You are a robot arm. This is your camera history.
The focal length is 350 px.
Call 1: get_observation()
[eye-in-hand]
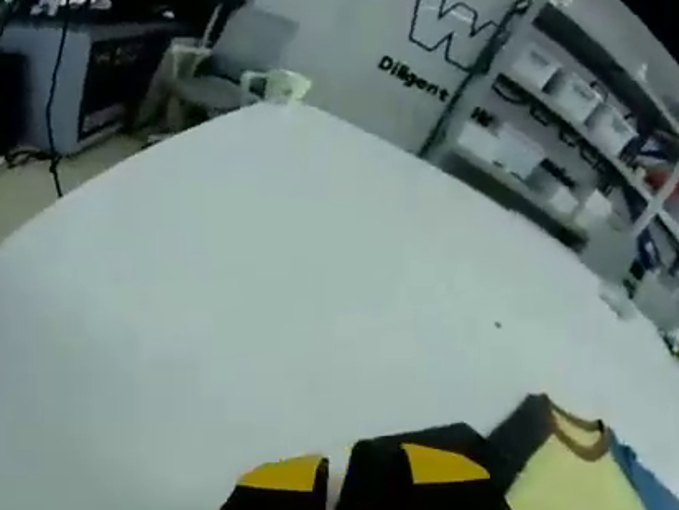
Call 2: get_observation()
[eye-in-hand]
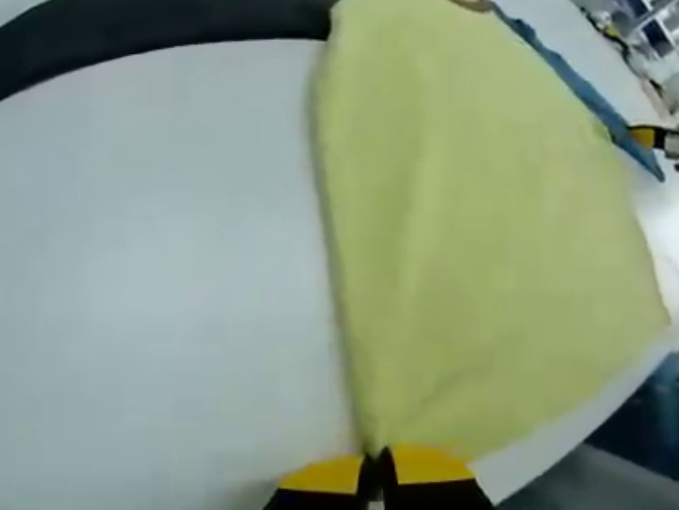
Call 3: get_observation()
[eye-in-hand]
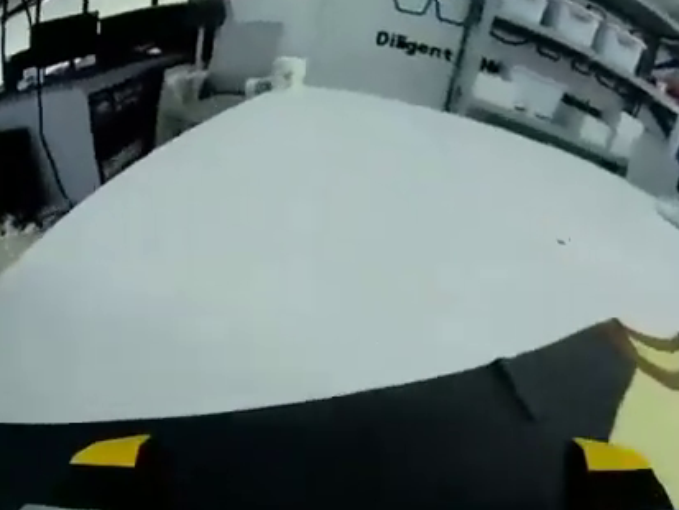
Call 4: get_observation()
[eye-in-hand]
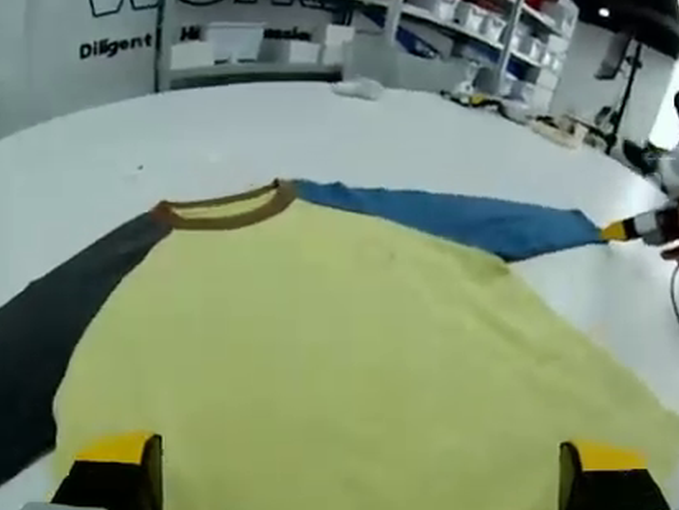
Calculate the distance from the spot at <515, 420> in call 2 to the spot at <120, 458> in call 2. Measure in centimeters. 17.4 centimeters
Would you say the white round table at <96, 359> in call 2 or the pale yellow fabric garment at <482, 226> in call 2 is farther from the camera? the pale yellow fabric garment
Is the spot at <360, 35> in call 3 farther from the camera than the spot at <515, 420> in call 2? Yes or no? yes
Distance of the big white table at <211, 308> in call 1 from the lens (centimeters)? 24.2 centimeters
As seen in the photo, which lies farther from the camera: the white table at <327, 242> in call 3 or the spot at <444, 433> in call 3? the white table at <327, 242> in call 3
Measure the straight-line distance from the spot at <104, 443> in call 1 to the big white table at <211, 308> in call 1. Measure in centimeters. 12.6 centimeters
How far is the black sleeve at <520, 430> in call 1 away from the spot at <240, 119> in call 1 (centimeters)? 61.6 centimeters
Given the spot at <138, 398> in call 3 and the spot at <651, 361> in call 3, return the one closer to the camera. the spot at <138, 398> in call 3
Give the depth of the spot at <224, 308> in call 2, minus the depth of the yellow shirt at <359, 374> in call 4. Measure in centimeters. -6.8 centimeters
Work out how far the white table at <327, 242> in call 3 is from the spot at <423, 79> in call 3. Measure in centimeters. 238.1 centimeters
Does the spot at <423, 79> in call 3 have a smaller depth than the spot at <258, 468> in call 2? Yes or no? no
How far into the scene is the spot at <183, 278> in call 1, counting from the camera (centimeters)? 25.2 centimeters
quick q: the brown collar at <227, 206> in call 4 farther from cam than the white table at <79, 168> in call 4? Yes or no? no
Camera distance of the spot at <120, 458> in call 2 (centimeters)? 8.7 centimeters
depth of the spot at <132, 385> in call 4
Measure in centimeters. 15.4 centimeters
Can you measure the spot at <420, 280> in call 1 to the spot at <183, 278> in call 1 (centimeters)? 25.6 centimeters
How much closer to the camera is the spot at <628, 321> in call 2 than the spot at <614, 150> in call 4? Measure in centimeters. 133.5 centimeters
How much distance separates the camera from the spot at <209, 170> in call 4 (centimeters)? 38.5 centimeters
